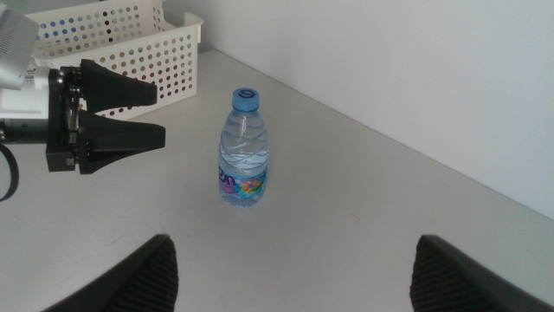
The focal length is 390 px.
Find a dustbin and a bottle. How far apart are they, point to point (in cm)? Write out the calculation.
Dustbin: pixel (130, 52), depth ≈ 58.6 cm
Bottle: pixel (244, 152), depth ≈ 46.2 cm
Difference across the image ≈ 23.3 cm
Depth difference = 58.6 − 46.2 = 12.4 cm
Total distance = √(difference across the image² + depth difference²) = √(23.3² + 12.4²) = 26.4 cm
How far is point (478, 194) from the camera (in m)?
0.581
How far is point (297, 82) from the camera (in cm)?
78.2
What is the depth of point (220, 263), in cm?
45.3
